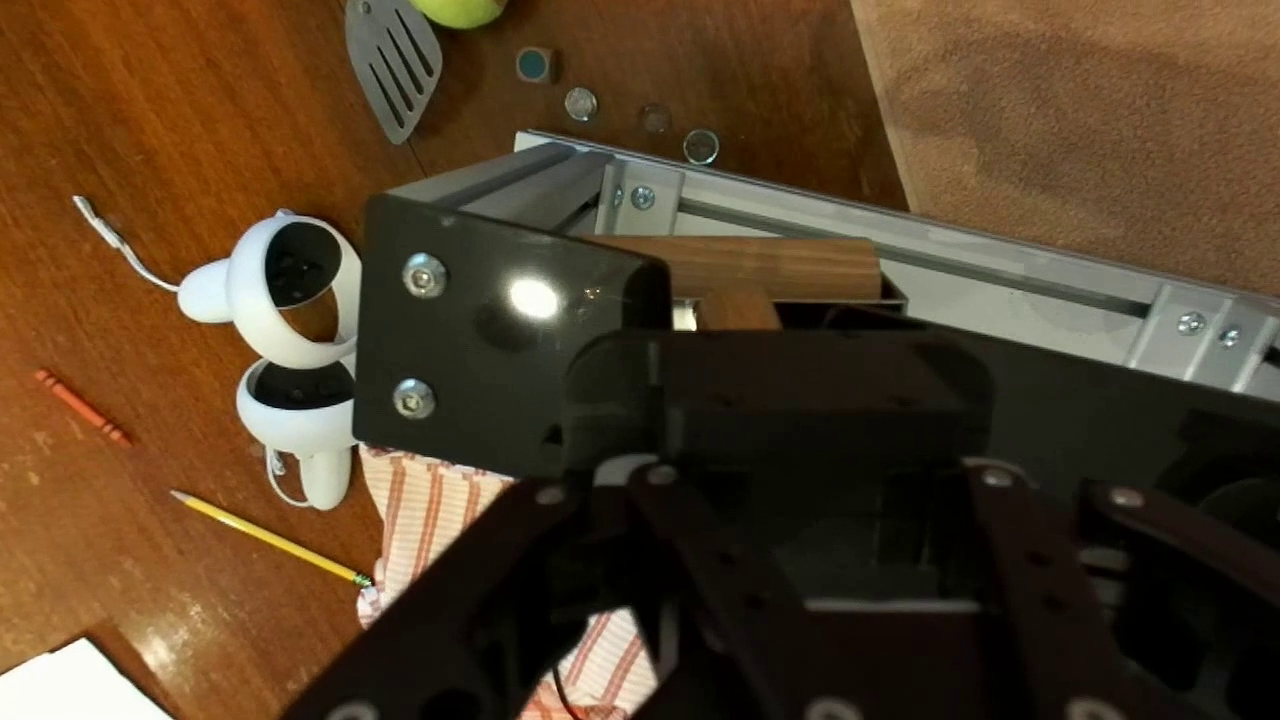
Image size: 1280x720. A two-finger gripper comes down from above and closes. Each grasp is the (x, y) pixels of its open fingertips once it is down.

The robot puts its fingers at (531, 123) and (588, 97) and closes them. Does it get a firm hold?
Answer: No

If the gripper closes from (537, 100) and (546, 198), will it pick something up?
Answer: No

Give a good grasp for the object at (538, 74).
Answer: [[539, 32], [541, 101]]

